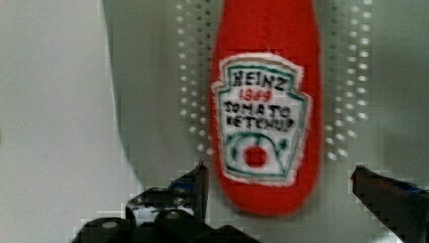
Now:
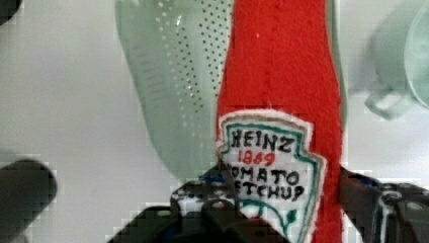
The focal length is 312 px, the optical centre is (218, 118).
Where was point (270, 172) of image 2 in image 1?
moved
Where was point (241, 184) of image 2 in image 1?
moved
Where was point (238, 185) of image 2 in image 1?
moved
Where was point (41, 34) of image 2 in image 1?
out of view
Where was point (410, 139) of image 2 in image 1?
out of view
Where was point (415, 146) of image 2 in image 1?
out of view
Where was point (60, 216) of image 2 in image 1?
out of view
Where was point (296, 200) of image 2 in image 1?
moved
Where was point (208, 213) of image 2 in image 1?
on the gripper
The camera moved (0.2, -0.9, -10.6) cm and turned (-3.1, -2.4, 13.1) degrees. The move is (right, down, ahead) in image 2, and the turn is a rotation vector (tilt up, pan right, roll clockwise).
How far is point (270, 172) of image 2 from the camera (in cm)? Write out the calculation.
Match in image 1: it moved, so can't triangulate
Estimated depth: about 13.7 cm
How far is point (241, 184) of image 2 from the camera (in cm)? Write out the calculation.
Match in image 1: it moved, so can't triangulate
Estimated depth: about 13.8 cm
